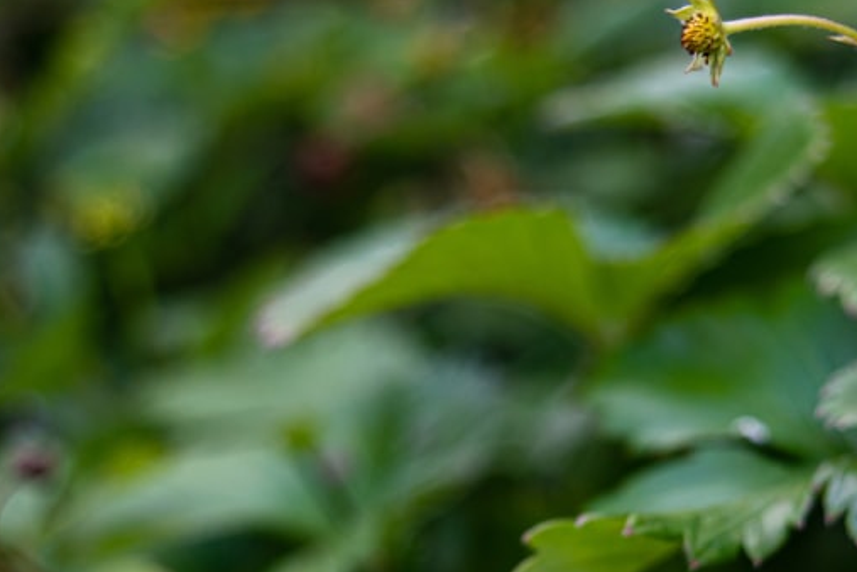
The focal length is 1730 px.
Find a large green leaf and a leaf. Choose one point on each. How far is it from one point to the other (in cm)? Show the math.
Large green leaf: pixel (447, 271), depth ≈ 18.7 cm
Leaf: pixel (551, 247), depth ≈ 18.3 cm
Offset in the image plane ≈ 1.2 cm
Depth offset = 18.7 - 18.3 = 0.4 cm
Total distance = √(offset in the image plane² + depth offset²) = √(1.2² + 0.4²) = 1.3 cm
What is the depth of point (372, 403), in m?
0.22
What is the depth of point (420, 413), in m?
0.21
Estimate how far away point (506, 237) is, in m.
0.18
